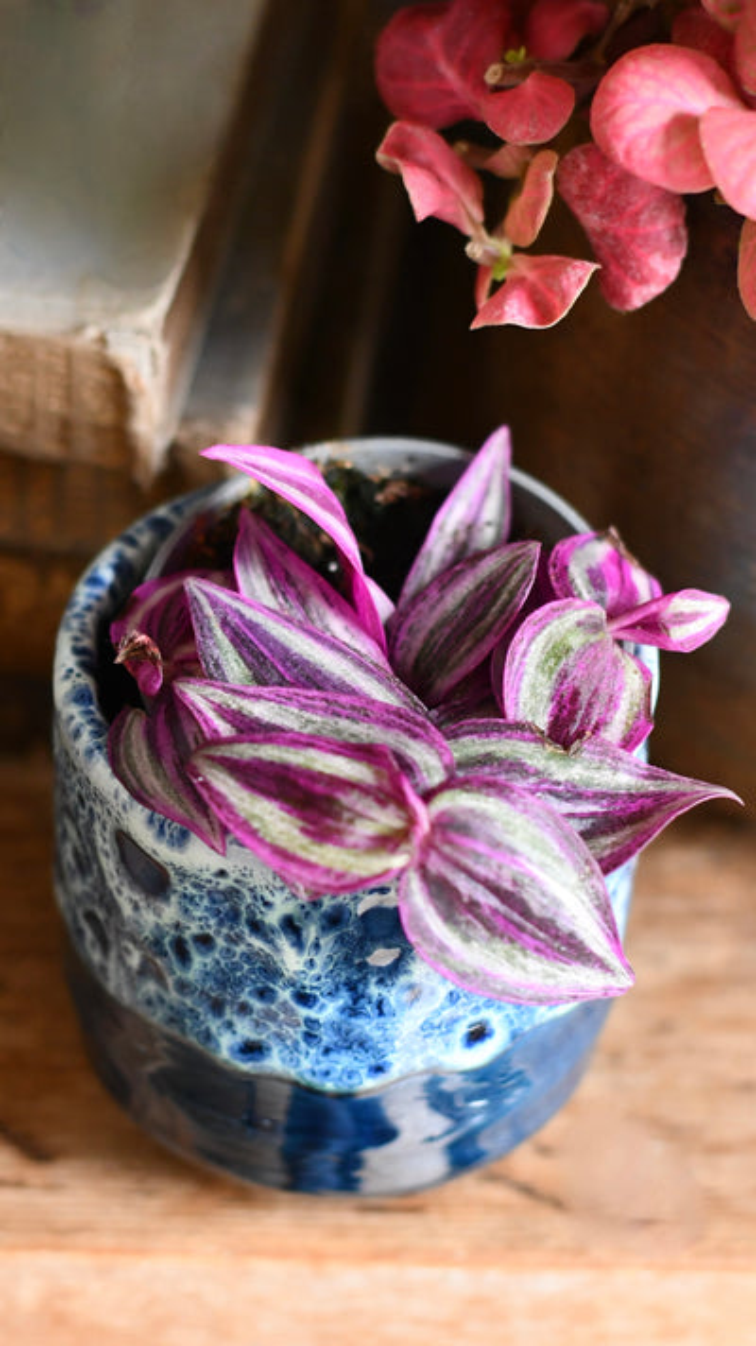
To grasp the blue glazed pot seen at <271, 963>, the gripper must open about 9.9 centimetres.
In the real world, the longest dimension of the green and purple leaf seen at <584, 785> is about 4.8 centimetres.
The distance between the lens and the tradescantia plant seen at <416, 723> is 35.8 centimetres.
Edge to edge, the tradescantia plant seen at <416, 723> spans 10.2 centimetres.
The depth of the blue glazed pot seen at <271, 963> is 37.2 centimetres.
